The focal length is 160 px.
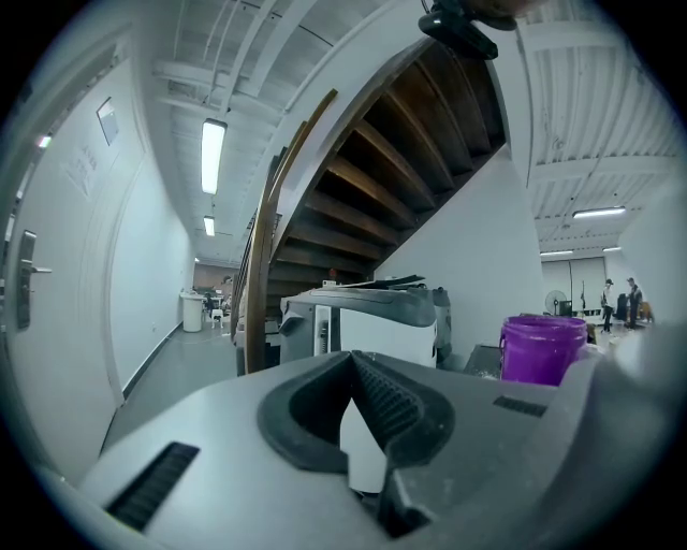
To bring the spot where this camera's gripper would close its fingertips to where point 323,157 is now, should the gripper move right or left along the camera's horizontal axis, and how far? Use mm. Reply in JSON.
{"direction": "left", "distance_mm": 134}

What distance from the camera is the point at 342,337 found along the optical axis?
1.659 ft

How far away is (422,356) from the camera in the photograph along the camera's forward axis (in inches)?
17.60

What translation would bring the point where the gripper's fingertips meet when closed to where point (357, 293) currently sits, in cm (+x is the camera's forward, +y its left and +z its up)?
(44.8, -3.3, -1.8)

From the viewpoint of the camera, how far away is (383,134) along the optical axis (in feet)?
2.836

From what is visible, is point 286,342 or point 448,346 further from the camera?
point 448,346

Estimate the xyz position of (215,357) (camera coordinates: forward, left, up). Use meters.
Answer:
(1.789, 1.867, -1.200)

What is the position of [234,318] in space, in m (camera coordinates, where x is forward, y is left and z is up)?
(2.560, 2.032, -0.826)

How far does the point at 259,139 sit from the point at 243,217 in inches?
70.85

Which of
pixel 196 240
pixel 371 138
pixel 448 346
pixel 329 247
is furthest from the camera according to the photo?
pixel 196 240

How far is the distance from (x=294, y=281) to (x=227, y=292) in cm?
413.4

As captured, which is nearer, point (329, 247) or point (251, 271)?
point (251, 271)

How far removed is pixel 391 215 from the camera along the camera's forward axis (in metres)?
1.405

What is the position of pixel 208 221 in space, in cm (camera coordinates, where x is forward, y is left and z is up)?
(239.3, 253.3, 94.9)

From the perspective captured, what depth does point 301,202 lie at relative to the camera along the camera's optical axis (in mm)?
964

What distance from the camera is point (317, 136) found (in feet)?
3.145

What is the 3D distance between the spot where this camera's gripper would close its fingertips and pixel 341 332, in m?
0.425

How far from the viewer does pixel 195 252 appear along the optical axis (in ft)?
12.548

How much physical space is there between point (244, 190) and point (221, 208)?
0.887m

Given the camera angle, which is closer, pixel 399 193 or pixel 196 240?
pixel 399 193

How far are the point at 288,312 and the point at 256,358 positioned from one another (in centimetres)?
85.3

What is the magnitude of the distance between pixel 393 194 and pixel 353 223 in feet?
1.494

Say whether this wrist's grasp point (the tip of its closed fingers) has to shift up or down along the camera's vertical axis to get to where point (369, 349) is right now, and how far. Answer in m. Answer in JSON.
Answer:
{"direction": "down", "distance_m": 0.180}

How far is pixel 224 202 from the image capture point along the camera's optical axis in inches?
92.02

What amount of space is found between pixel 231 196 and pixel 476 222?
10.810 ft

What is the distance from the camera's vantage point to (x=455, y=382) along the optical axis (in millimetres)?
56

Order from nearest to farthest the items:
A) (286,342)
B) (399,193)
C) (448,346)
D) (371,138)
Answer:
(286,342) → (371,138) → (448,346) → (399,193)
